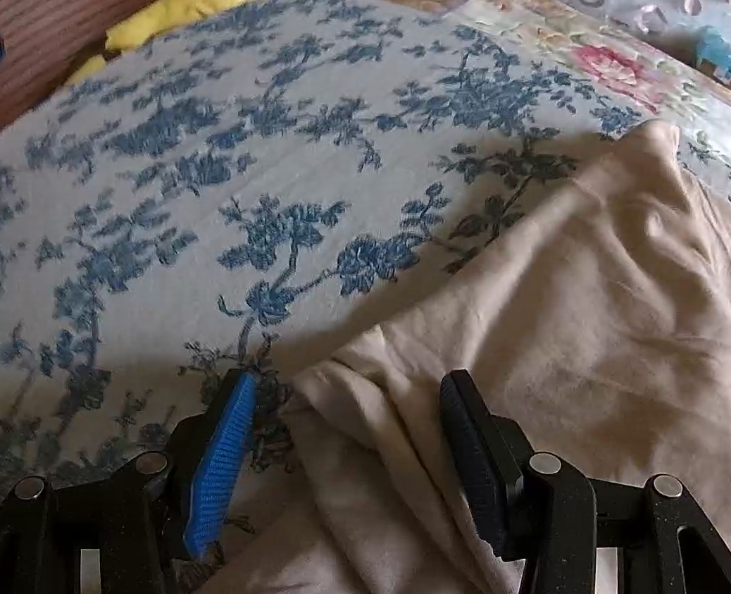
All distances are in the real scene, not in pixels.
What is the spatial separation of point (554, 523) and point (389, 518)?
55mm

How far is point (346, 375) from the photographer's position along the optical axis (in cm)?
12.0

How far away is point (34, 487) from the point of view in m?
0.061

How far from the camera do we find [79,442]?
11.8 cm

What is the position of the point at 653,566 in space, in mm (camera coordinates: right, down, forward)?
(48, 45, 51)

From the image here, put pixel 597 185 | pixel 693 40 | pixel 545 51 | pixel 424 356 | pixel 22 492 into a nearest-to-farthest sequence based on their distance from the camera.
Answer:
pixel 22 492, pixel 424 356, pixel 597 185, pixel 545 51, pixel 693 40

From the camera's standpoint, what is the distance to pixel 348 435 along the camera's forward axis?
120 millimetres

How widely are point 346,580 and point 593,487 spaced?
2.62 inches

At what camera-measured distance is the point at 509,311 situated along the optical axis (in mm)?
143

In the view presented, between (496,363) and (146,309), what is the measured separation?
0.123 metres

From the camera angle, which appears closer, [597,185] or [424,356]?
[424,356]

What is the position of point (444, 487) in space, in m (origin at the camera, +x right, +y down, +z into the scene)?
(0.020, 0.049, 0.104)

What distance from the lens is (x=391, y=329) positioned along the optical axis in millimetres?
133

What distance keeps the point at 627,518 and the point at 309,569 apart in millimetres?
78

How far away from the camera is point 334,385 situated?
11.9 centimetres

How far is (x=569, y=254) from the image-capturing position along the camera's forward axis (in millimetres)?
152

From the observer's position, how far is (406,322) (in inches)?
5.30

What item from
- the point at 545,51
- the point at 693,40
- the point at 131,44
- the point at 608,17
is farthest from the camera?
the point at 608,17

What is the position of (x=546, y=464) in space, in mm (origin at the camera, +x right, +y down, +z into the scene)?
(36, 33, 77)

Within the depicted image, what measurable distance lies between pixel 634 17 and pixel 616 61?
898 millimetres

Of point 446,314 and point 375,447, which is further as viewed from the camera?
point 446,314

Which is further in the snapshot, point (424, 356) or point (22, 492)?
point (424, 356)

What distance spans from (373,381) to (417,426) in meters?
0.018
